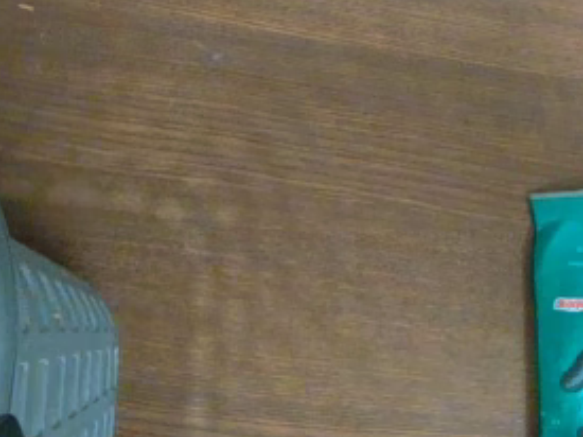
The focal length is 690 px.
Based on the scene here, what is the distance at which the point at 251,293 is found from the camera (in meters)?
0.439

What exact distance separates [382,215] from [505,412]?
147 millimetres

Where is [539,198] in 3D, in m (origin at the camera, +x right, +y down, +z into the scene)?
(0.162, -0.013, 0.435)

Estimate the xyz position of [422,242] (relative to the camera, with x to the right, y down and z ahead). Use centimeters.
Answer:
(8.5, 1.6, 43.9)

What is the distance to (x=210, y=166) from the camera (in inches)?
17.75

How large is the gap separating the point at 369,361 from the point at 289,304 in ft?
0.203

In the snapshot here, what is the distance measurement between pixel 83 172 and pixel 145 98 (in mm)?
61

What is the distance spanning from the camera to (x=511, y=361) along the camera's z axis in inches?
16.79

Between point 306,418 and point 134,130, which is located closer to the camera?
point 306,418

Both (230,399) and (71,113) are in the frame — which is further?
(71,113)

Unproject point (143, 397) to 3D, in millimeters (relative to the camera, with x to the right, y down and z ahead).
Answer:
(-88, 109, 433)

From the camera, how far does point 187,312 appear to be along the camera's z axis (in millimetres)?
439

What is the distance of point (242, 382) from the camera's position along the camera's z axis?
1.417ft

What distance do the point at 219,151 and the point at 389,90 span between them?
0.388ft

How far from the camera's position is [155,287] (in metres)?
0.442

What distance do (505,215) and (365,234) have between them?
0.093 m

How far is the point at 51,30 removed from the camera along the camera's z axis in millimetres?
467

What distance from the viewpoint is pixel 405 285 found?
1.430 feet

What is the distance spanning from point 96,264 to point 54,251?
0.090 ft

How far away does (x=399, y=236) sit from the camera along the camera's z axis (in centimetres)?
44.0
